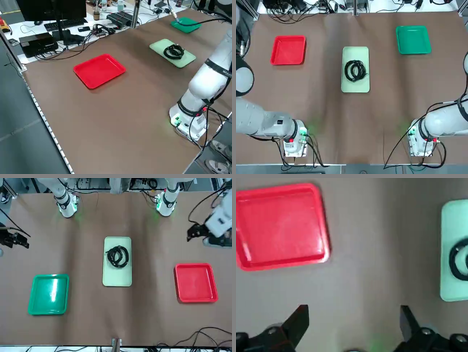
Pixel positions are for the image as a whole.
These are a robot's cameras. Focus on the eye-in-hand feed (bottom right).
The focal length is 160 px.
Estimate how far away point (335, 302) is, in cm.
62.8
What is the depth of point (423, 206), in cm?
54.2
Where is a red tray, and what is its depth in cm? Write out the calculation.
Position in the image: (279, 225)
Opposite edges: (274, 187), (283, 266)
Size in pixels = sqrt((283 - 274)^2 + (266 - 187)^2) = 80 px
Physical size ≈ 26.6 cm
Depth = focal length * physical size / size in pixels = 160 * 26.6 / 80 = 53.2 cm
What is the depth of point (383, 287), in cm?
61.5
